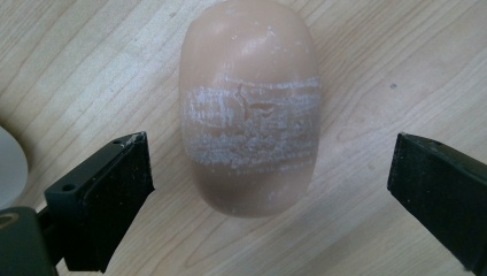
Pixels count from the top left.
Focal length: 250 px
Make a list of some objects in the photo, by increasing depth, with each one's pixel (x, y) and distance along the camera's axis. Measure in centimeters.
1. beige oval object: [249, 82]; 9.0 cm
2. white round object: [13, 160]; 10.8 cm

